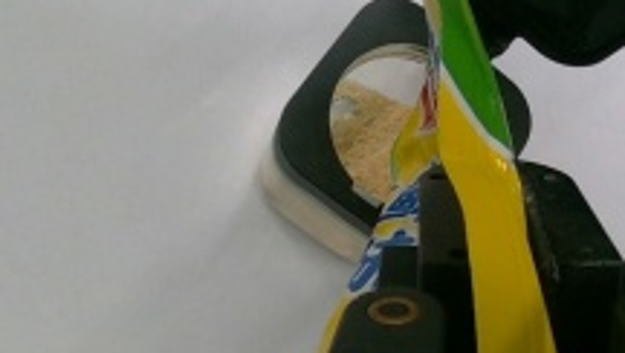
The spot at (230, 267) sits 27.1 centimetres from the camera.
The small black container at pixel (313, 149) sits 20.1 centimetres from the camera.
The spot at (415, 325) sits 7.3 centimetres from the camera.
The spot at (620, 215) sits 30.8 centimetres from the camera.
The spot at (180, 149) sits 27.6 centimetres from the camera.
